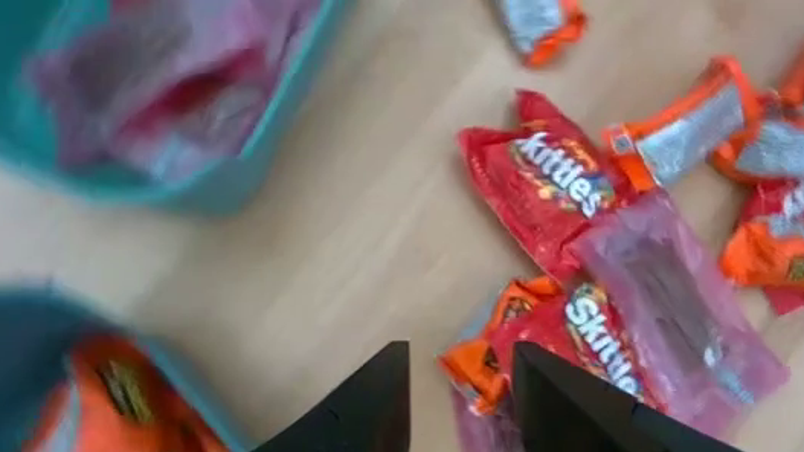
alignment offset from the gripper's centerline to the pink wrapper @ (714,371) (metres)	0.129 to the right, 0.064 down
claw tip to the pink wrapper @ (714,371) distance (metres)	0.179
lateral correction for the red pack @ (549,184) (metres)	0.051 to the right
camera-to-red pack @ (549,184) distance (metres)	0.227
